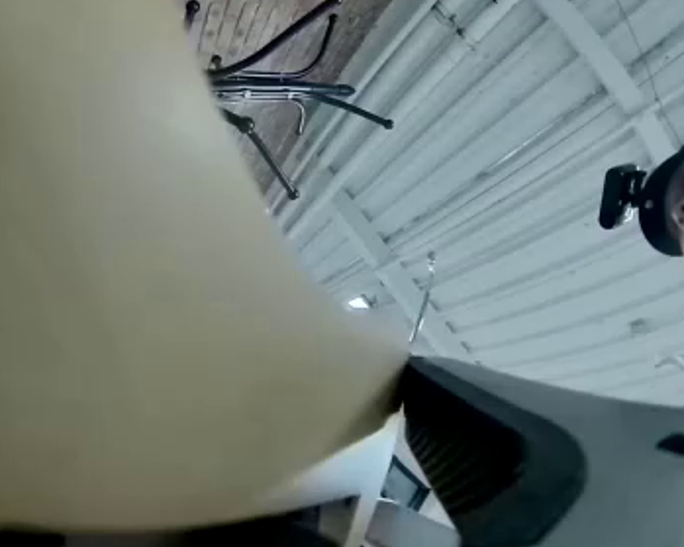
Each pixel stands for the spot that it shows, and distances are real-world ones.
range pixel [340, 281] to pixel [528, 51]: 2.6 m
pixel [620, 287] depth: 1.4 m
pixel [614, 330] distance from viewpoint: 1.6 m
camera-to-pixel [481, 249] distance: 1.9 m
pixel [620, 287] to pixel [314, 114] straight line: 2.3 m
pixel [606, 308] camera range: 1.5 m
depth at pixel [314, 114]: 1.7 m
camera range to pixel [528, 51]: 1.0 m
